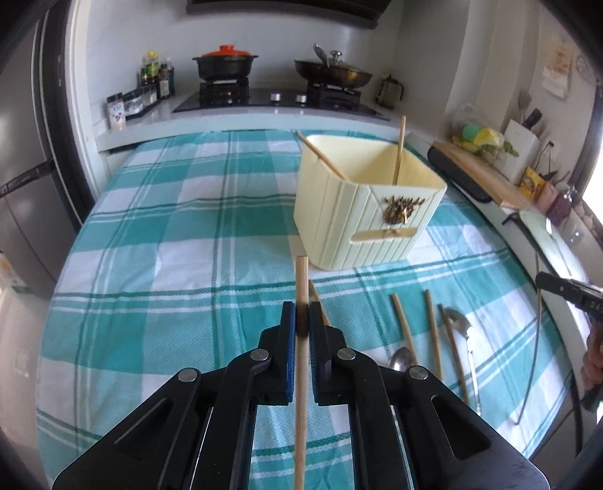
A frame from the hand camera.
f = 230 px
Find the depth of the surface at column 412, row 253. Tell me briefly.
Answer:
Approximately 32.3 cm.
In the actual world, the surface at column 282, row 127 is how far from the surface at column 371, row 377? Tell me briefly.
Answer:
About 65.6 cm, straight-line.
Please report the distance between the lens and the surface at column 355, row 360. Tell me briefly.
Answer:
Around 6.9 cm.
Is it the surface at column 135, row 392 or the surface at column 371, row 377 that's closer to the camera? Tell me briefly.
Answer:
That would be the surface at column 371, row 377.
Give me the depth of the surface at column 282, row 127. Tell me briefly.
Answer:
58.9 cm, roughly.
